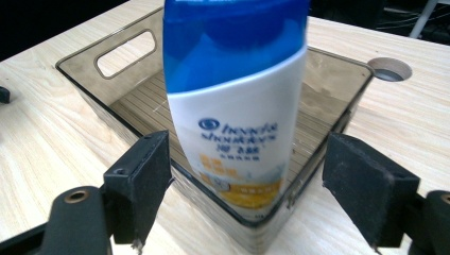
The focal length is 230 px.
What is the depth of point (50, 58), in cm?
40.6
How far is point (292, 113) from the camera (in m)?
0.10
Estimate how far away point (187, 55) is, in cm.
8.3
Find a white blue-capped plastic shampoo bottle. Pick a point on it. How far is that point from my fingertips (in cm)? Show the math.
Where the fingertips would meet: at (242, 140), depth: about 11.2 cm
White blue-capped plastic shampoo bottle: at (235, 45), depth: about 7.6 cm
Forward = object depth - fingertip depth = 7.6 - 11.2 = -3.6 cm
Right of the fingertips: about -0.5 cm
Down from the fingertips: about -3.4 cm
Straight-line distance = sqrt(forward^2 + right^2 + down^2) = sqrt((-3.6)^2 + (-0.5)^2 + (-3.4)^2) = 5.0 cm
